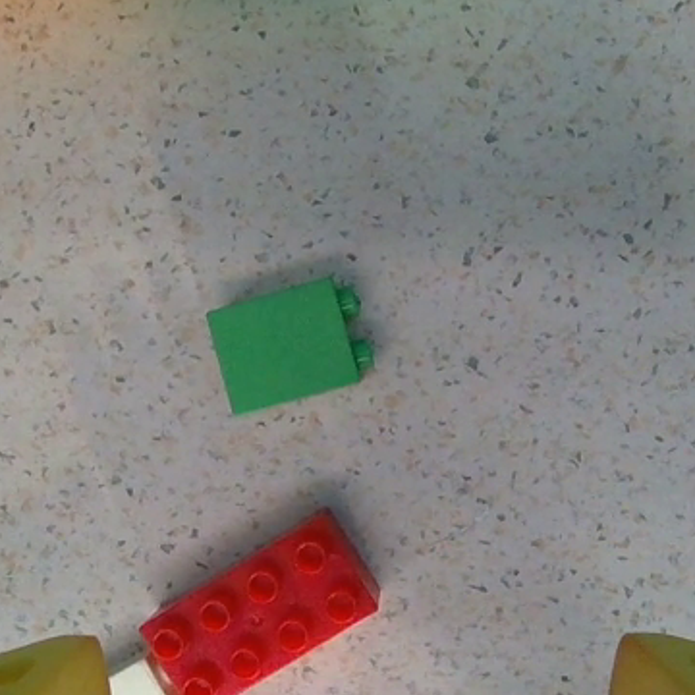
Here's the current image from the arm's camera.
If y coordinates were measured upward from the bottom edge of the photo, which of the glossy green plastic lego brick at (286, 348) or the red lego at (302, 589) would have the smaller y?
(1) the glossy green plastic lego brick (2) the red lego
(2) the red lego
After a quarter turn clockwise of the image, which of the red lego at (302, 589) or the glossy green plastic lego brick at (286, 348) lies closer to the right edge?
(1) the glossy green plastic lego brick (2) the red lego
(1) the glossy green plastic lego brick
